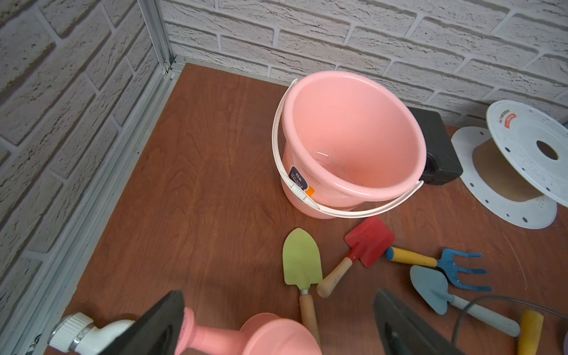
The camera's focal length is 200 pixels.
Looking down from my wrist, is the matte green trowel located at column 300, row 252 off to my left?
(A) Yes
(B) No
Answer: B
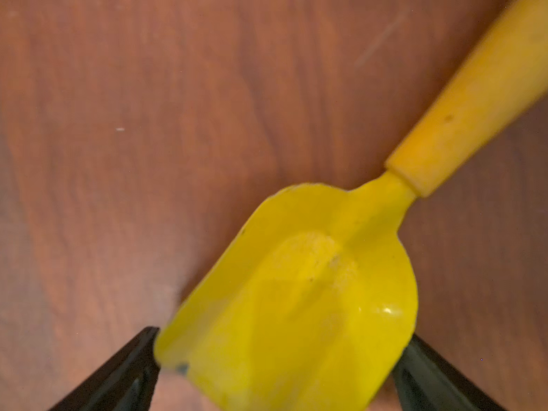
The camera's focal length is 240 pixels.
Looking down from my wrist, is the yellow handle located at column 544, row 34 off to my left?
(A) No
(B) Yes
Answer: A
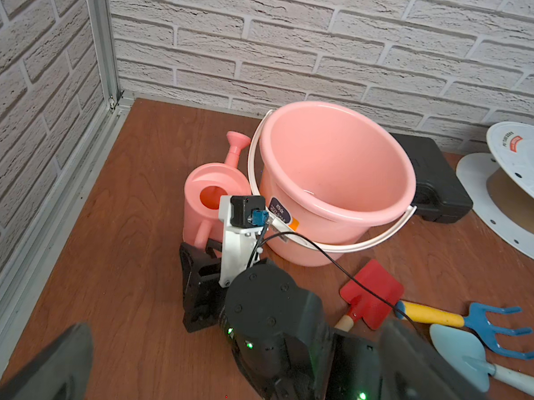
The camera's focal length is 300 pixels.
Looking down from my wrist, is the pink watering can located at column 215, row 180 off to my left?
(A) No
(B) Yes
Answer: B
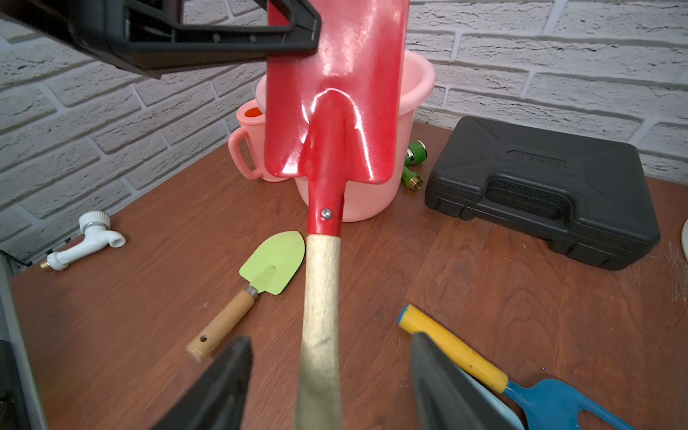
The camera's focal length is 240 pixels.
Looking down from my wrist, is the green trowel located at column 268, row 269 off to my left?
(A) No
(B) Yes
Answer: B
